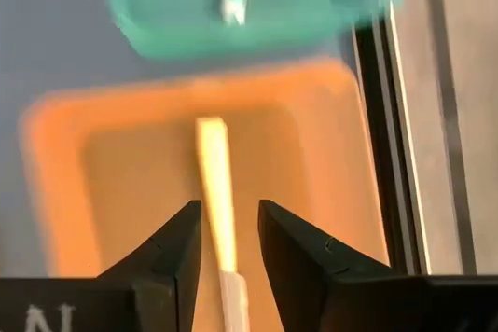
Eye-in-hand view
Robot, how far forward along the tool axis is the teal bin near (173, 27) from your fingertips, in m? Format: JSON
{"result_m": 0.155}
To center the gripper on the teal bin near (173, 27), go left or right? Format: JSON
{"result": "left"}
